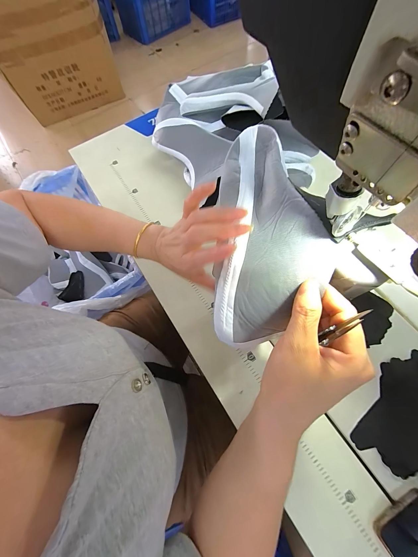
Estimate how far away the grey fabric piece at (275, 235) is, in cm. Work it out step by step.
Endpoints: (261, 124), (260, 342)
True size ≈ 22.7 cm
Size in pixels = √((261 - 260)² + (342 - 124)²) = 218 px
Focal length ≈ 220 px
Depth = focal length × true size / size in pixels = 220 × 22.7 / 218 = 22.9 cm
